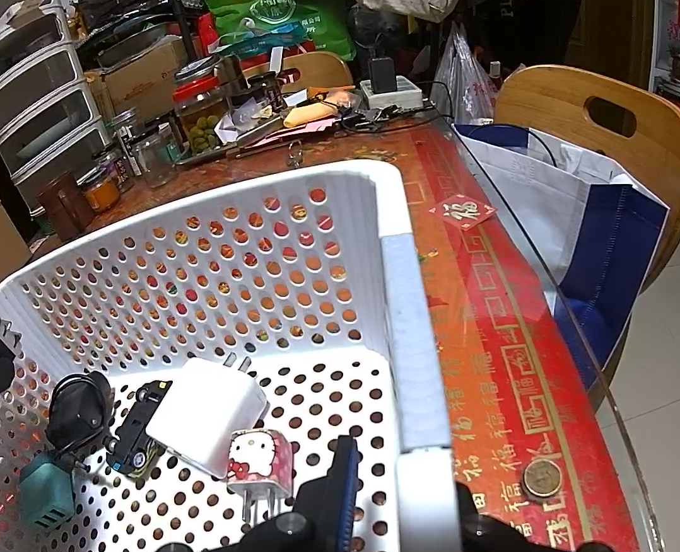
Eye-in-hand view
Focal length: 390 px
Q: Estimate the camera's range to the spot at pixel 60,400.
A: It's roughly 0.218 m from the lens.
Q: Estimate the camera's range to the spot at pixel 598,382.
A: It's roughly 0.192 m from the lens.
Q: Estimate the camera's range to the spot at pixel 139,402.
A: It's roughly 0.218 m from the lens.
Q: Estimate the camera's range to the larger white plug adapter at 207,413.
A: It's roughly 0.189 m from the lens.
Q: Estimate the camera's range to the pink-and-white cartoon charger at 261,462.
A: It's roughly 0.163 m from the lens.
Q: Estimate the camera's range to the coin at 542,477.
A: It's roughly 0.156 m from the lens.
